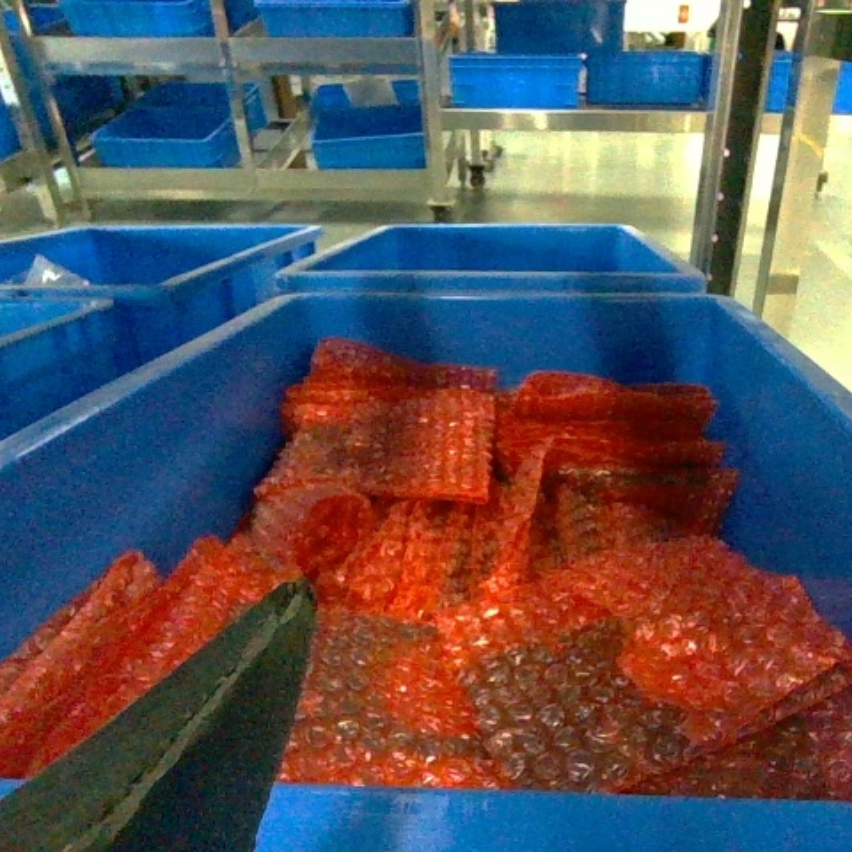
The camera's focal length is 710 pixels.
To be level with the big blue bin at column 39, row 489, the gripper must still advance 0.15 meters.
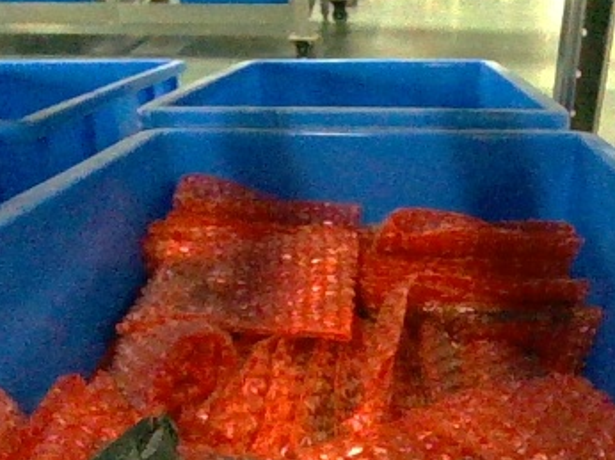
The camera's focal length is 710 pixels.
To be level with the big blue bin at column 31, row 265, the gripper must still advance 0.24 meters.
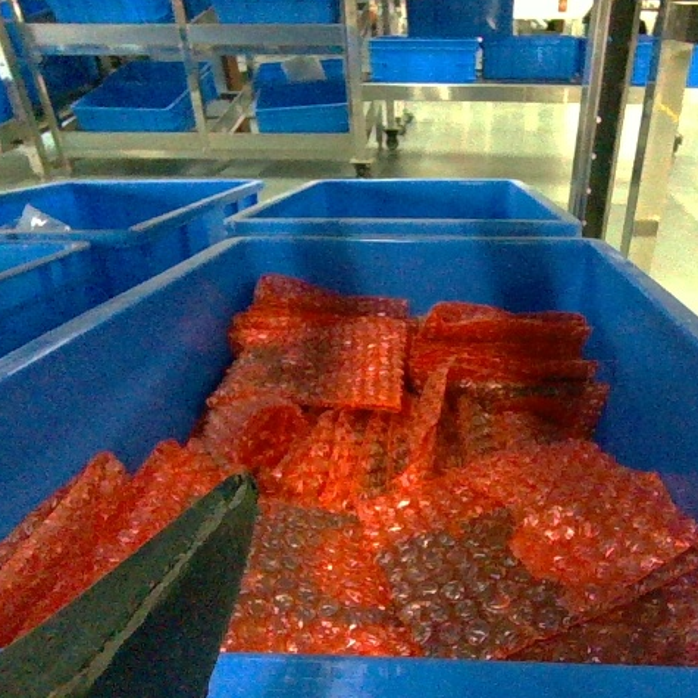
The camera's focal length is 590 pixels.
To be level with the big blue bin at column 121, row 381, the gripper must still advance 0.21 meters.
